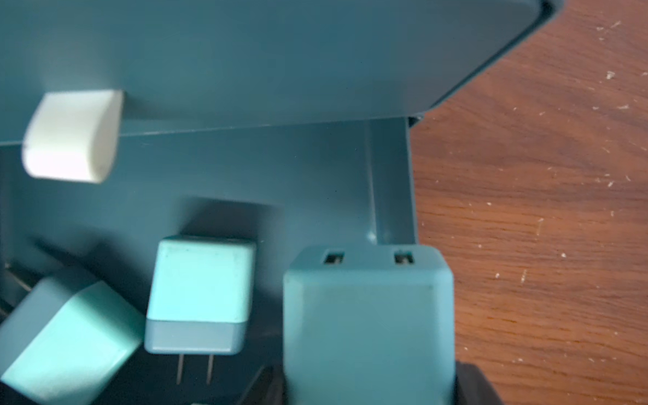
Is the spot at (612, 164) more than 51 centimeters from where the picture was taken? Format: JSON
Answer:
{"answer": false}
